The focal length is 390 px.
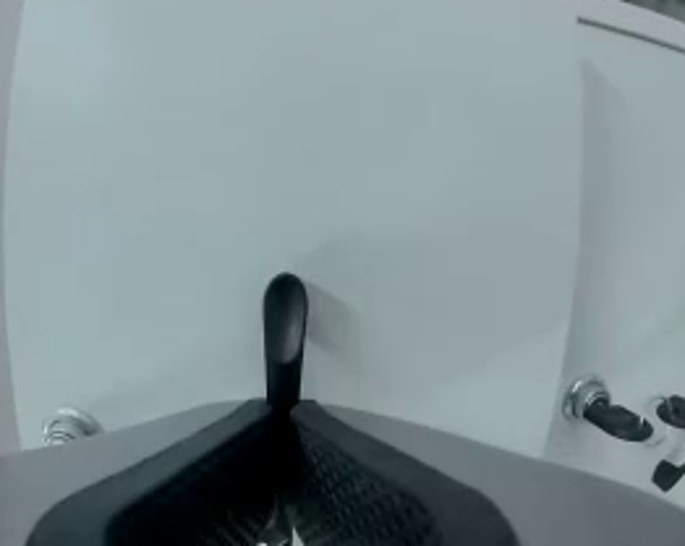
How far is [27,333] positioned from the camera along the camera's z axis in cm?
10.3

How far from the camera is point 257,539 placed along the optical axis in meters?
0.102

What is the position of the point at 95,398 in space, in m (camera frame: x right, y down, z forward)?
(-0.077, 0.042, 0.111)

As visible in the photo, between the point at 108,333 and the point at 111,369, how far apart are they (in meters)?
0.012

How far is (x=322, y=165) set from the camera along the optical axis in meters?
0.113

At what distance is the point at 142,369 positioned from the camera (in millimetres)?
113

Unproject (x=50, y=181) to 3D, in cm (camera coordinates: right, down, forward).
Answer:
(-8.5, -2.5, 9.5)

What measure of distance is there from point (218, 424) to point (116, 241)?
5.9 centimetres

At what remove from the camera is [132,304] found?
10.8 centimetres

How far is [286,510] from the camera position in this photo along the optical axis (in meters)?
0.109

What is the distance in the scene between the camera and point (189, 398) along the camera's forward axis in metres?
0.115

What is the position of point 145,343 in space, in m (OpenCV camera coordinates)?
(-0.059, 0.023, 0.111)

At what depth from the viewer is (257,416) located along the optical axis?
10.0cm

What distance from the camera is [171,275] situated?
0.109 m
